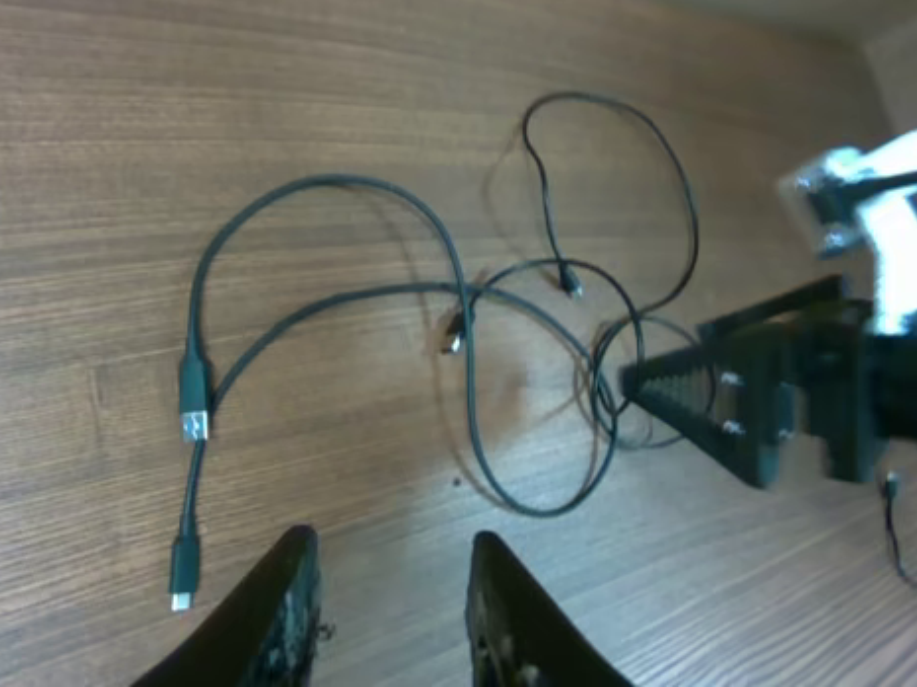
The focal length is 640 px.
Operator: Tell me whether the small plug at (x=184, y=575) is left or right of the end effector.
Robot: Left.
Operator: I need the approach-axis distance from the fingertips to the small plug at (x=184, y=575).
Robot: About 14.1 centimetres.
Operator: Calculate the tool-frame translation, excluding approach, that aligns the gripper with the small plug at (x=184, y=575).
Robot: Left by 9.8 centimetres and down by 15.4 centimetres.
